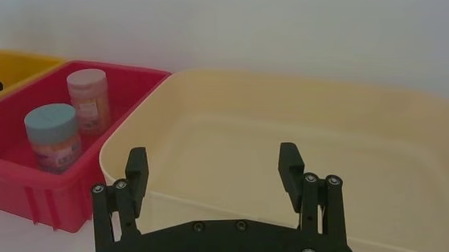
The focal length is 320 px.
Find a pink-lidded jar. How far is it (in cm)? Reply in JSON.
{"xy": [87, 84], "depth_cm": 39.5}
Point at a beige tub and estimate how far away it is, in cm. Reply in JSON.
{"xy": [212, 127], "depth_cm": 45.1}
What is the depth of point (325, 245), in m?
0.104
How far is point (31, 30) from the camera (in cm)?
53.6
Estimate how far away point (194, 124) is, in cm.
45.4
